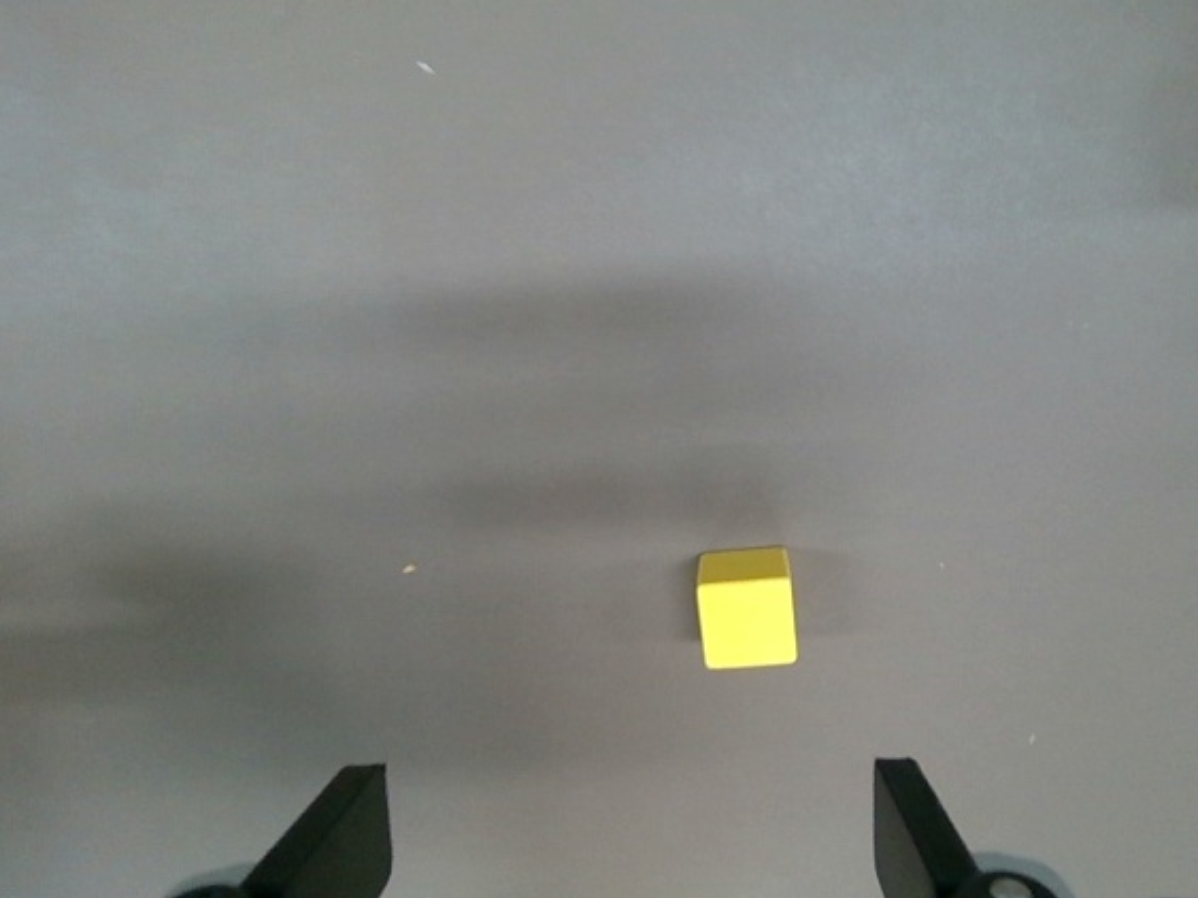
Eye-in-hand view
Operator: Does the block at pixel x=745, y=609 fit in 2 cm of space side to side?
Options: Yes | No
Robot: No
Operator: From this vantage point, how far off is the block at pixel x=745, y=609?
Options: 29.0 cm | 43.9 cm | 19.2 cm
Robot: 43.9 cm
